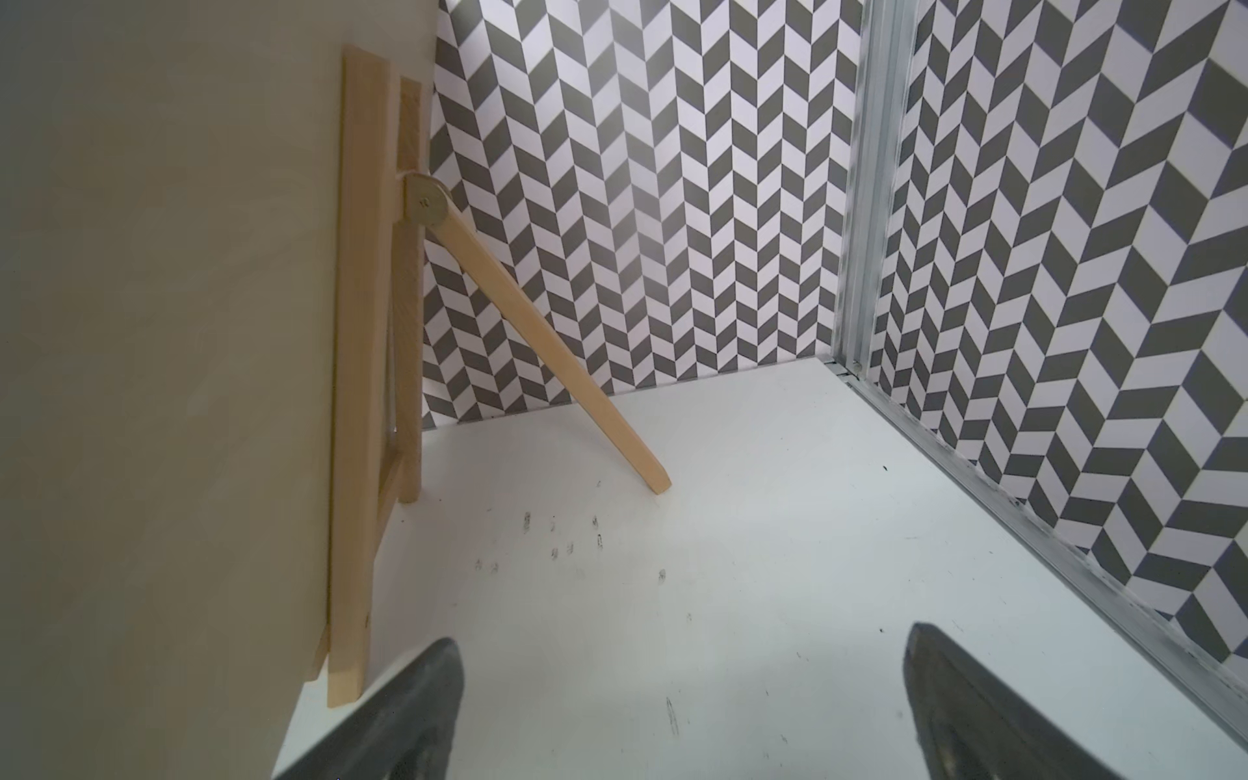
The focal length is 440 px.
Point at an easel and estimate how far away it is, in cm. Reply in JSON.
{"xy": [392, 201], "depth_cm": 17.0}
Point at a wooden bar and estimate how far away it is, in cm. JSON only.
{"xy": [370, 79], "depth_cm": 14.8}
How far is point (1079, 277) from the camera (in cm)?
28.6
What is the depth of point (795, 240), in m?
0.467
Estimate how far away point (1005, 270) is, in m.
0.336
